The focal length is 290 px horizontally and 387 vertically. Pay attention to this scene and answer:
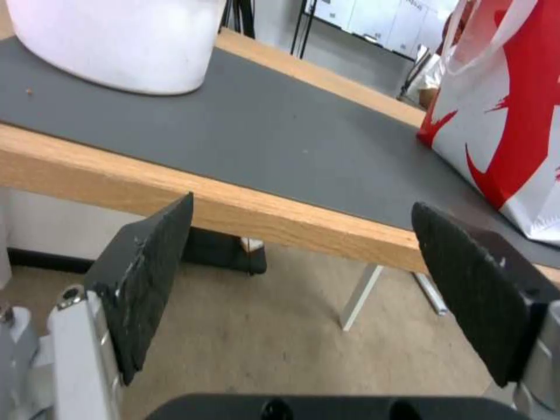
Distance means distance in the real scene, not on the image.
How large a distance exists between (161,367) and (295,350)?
0.492 meters

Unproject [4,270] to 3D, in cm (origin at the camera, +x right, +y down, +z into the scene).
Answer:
(-91.2, 14.9, 92.8)

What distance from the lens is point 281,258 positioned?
145.7 cm

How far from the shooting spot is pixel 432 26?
300.7 cm

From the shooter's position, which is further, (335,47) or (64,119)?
(335,47)

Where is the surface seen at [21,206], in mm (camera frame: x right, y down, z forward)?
(-855, -10, 927)

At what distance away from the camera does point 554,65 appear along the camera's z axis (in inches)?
13.62

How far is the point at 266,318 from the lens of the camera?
1175 mm

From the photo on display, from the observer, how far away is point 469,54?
43.6 cm

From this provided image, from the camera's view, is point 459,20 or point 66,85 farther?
point 459,20

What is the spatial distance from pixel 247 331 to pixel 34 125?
97.7 centimetres

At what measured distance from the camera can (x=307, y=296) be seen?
1.333 metres

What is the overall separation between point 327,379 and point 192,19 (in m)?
1.056

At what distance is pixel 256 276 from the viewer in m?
1.310

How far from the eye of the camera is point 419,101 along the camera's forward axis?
81.26 inches

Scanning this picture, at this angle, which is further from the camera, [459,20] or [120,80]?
[459,20]

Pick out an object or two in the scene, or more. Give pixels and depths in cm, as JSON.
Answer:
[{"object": "white bowl", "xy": [117, 46], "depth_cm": 26.2}]

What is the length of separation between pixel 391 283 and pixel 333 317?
52.5 centimetres
